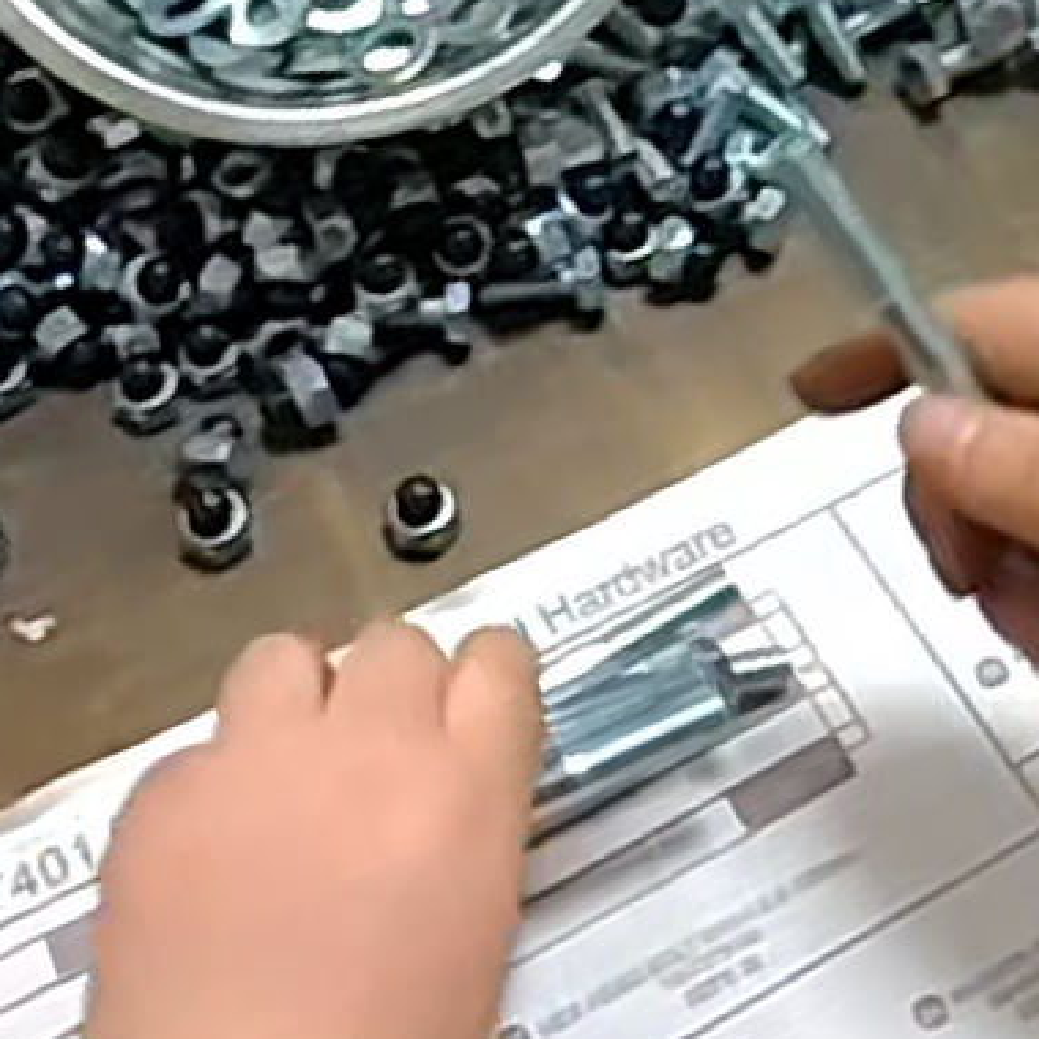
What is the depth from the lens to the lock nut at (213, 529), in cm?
44.5
